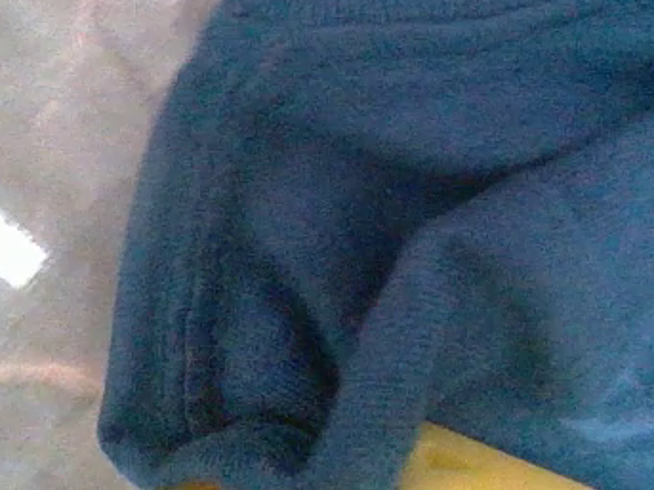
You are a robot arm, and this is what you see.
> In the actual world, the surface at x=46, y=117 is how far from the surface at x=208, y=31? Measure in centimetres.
2.0 cm
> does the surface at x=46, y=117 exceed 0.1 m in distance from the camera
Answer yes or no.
No
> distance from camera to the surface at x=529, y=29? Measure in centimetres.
8.1 cm
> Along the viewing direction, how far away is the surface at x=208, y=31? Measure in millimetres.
79 mm
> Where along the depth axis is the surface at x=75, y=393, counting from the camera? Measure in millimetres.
93 mm
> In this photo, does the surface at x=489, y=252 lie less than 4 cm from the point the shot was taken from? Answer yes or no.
No
